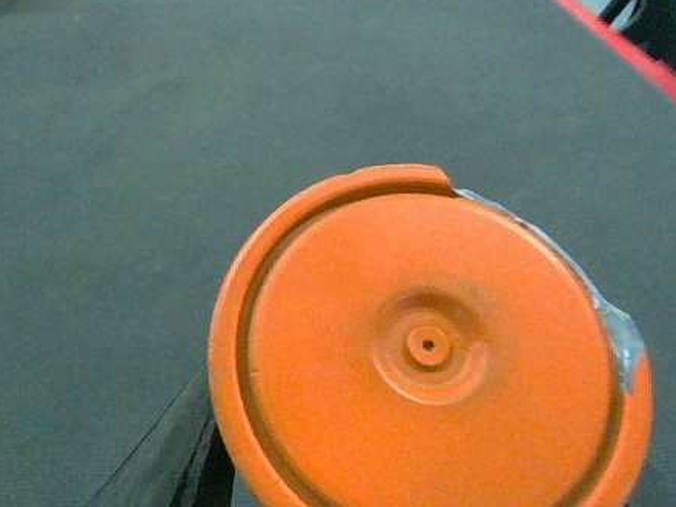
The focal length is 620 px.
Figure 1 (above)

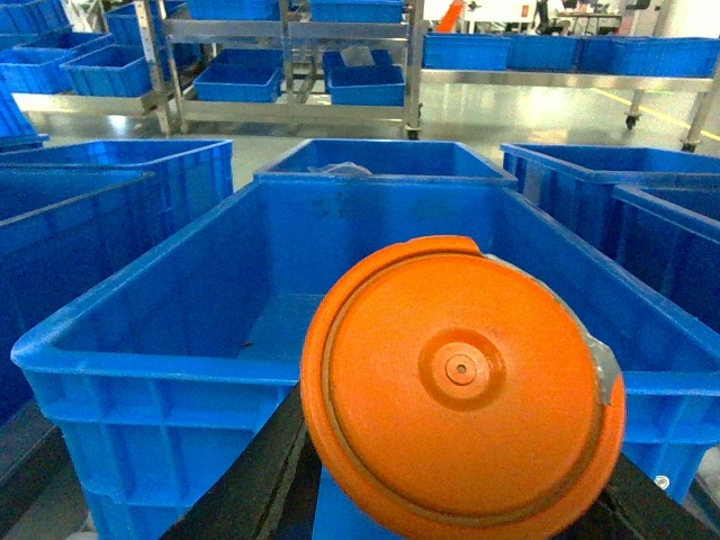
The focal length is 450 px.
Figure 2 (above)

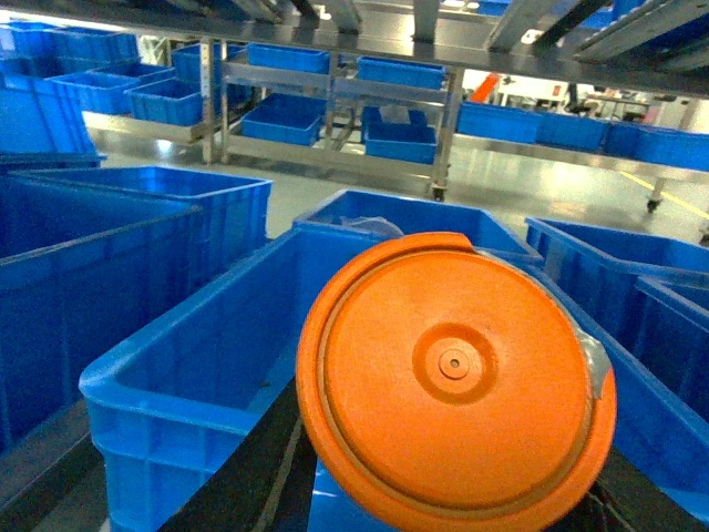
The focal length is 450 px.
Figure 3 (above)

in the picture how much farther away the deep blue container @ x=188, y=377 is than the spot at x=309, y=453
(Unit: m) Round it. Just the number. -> 0.23
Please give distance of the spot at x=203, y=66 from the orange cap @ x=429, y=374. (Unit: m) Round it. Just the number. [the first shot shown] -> 0.67
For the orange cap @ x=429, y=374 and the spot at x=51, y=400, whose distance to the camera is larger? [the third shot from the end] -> spot at x=51, y=400
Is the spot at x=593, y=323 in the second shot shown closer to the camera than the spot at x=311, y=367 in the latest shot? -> no
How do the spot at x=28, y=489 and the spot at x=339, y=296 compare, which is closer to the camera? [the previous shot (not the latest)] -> spot at x=339, y=296
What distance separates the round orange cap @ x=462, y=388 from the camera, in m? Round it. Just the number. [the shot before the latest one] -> 0.06
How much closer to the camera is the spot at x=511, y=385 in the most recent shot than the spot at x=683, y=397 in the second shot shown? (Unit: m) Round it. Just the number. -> 0.12
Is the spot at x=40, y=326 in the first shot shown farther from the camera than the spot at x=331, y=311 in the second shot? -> yes
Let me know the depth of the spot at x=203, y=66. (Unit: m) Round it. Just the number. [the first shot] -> 0.68
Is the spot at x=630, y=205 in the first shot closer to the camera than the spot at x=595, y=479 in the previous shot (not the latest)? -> no
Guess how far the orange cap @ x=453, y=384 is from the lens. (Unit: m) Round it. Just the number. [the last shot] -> 0.06
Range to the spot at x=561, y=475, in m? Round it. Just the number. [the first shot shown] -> 0.07
